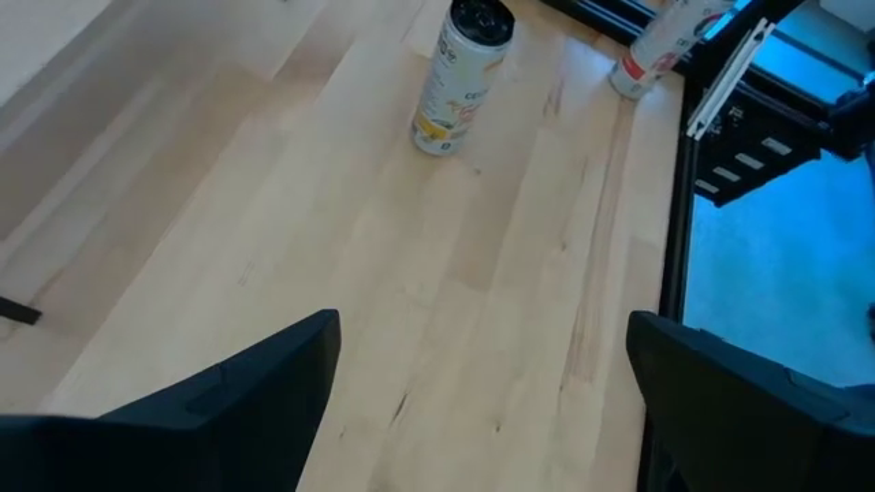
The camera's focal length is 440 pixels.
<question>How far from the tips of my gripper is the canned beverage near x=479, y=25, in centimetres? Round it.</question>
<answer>About 30 cm</answer>
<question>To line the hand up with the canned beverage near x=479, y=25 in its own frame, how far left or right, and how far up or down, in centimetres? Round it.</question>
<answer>Right 2 cm and up 10 cm</answer>
